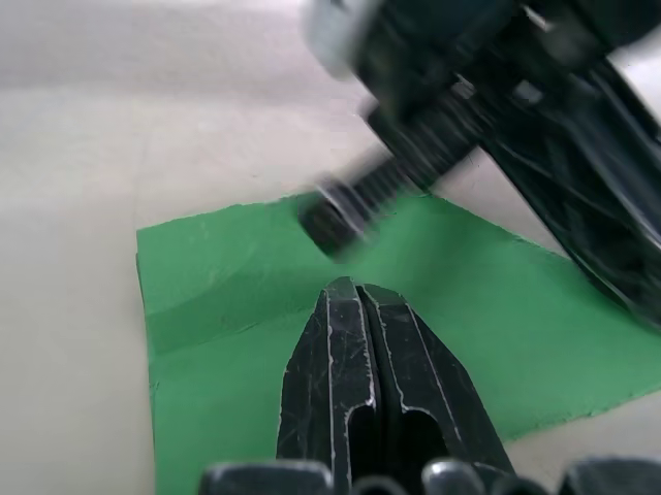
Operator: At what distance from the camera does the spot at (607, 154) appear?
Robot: 0.091 m.
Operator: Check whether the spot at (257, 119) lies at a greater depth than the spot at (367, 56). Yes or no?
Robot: Yes.
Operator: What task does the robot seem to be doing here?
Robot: Possibly handling or folding a flat sheet.
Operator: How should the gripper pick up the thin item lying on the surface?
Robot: Pinch it gently at an edge or corner and lift slowly so it doesn't tear or crumple.
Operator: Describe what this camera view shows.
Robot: A green sheet with slightly rough edges lies on a pale, plain surface. The worn black fingers of a gripper point into the scene from the bottom edge. Another dark piece of machinery, partly blurred, reaches in from the upper right.
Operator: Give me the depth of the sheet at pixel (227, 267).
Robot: 0.114 m.
